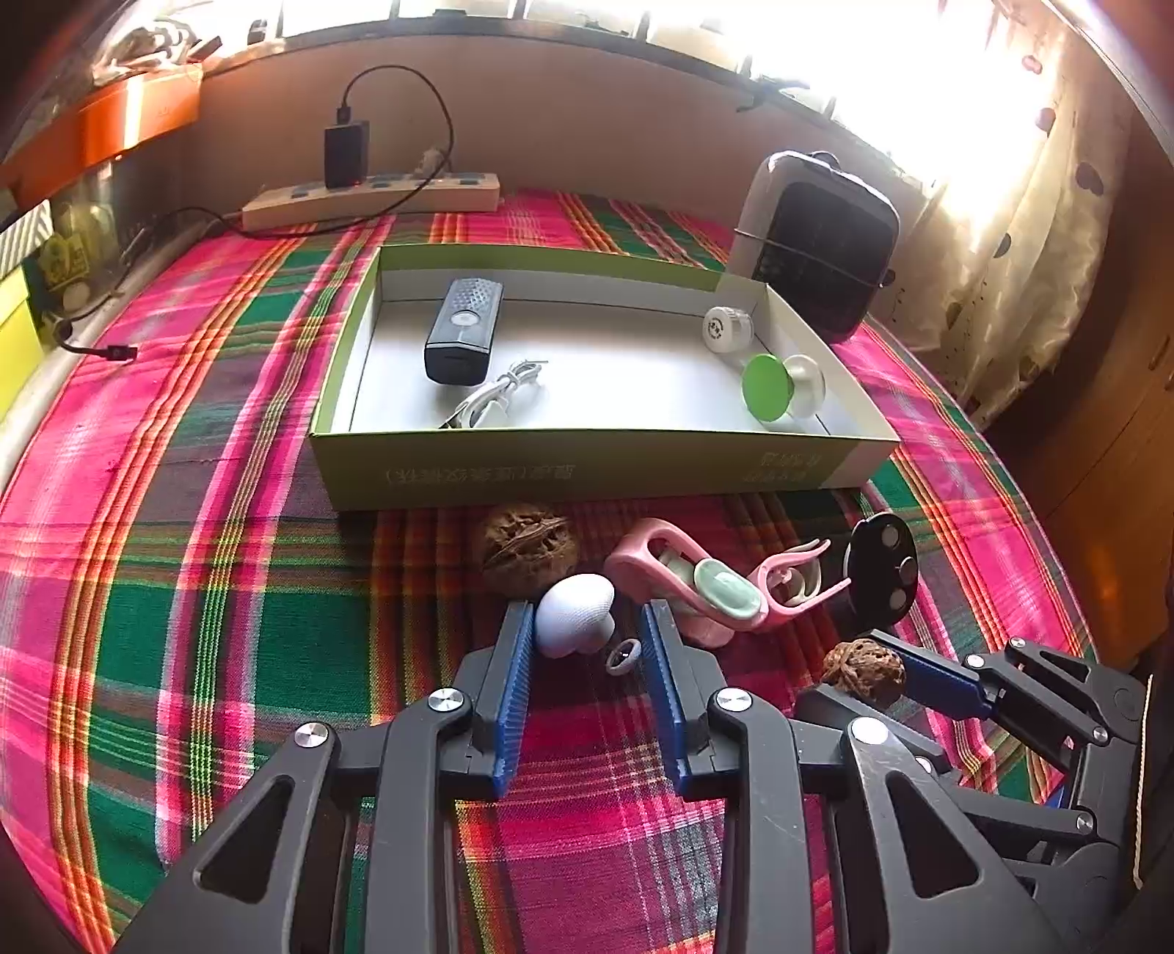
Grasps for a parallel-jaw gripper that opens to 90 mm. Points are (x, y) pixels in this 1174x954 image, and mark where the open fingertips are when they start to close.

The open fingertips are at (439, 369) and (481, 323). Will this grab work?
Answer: No

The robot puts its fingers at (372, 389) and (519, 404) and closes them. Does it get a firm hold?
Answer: No

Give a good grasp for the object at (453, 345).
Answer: [[415, 341], [517, 350]]

